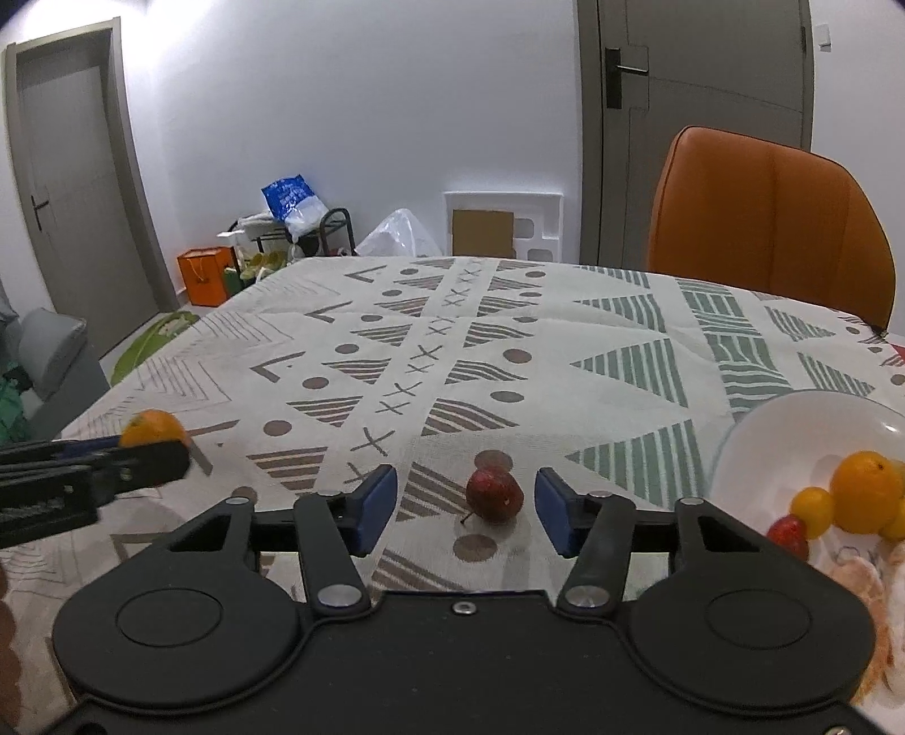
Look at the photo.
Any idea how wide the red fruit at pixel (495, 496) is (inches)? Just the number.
1.0
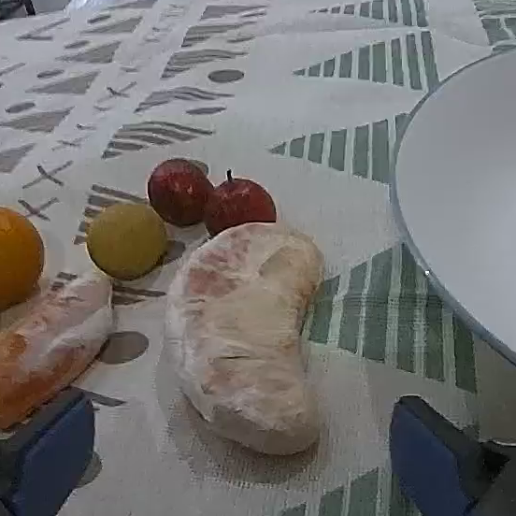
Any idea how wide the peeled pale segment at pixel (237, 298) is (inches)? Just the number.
1.4
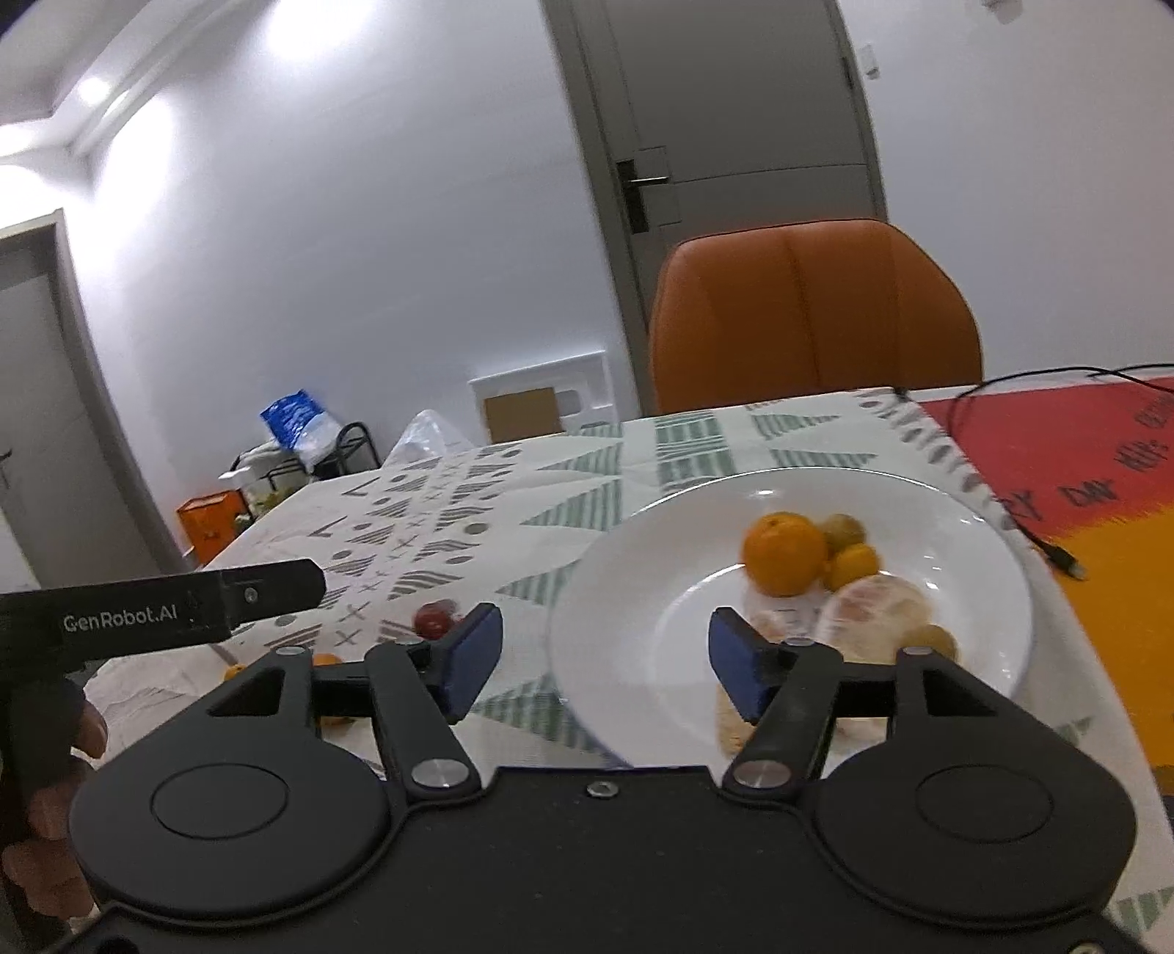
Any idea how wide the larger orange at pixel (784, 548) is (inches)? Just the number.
1.6
